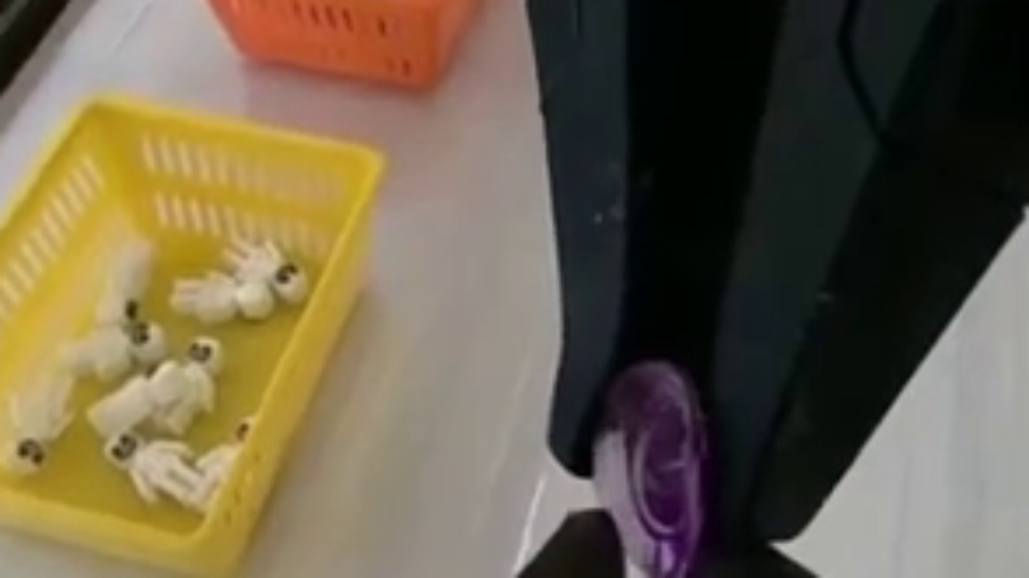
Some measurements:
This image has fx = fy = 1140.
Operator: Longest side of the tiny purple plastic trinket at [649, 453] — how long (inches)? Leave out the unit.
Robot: 0.7
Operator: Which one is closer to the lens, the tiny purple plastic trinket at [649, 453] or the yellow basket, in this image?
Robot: tiny purple plastic trinket
